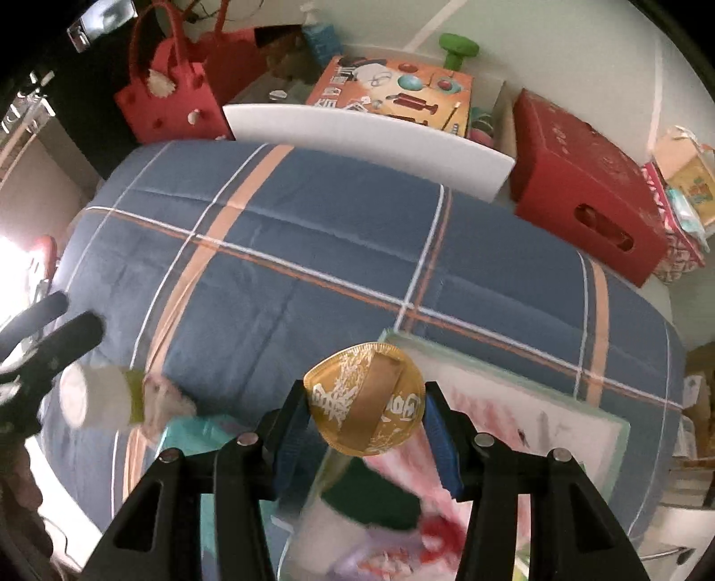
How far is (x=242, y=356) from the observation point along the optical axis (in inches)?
8.62

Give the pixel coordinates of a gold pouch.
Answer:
(364,397)

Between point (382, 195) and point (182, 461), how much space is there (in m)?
0.281

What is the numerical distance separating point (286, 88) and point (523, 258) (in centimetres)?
42.4

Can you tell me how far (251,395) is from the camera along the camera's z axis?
21.0cm

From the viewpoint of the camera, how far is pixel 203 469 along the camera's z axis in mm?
66

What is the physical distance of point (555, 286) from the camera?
0.813 ft

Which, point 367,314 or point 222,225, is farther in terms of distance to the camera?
point 222,225

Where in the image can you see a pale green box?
(620, 429)

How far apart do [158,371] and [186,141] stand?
362 mm

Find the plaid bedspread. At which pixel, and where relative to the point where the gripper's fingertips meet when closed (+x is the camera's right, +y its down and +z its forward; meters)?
[313, 250], offset (-0.047, -0.096, 0.120)

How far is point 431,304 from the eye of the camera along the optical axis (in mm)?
236

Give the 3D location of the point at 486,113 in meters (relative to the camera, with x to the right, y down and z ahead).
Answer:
(0.224, -0.362, 0.359)

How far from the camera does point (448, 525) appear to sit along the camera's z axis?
0.459 ft

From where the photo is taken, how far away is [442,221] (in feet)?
0.867

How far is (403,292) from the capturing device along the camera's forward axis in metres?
0.239

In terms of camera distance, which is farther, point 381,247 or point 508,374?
point 381,247

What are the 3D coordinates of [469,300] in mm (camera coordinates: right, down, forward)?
(98, -13, 238)

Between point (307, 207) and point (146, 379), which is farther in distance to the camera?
point (307, 207)

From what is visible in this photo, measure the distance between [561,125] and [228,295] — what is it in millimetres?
558
